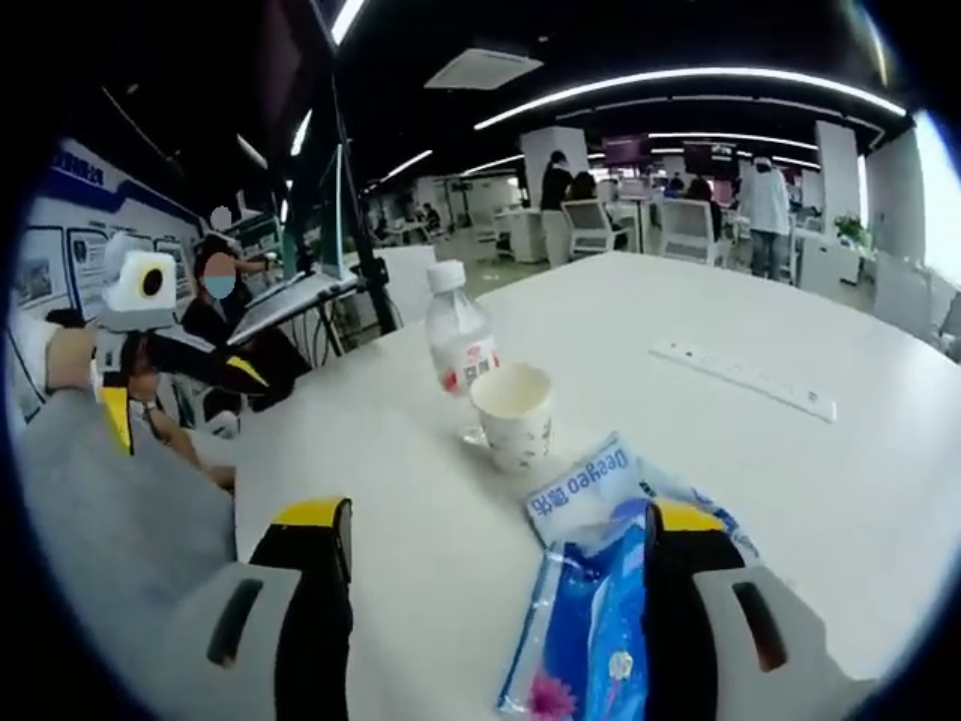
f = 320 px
Operator: Which horizontal direction in the camera image points from the paper cup toward the white power strip: left or right?
Options: right | left
Robot: right
Operator: Someone named the side of the white power strip that the paper cup is on and got it right. Which side did they name, right or left?
Options: left | right
Robot: left
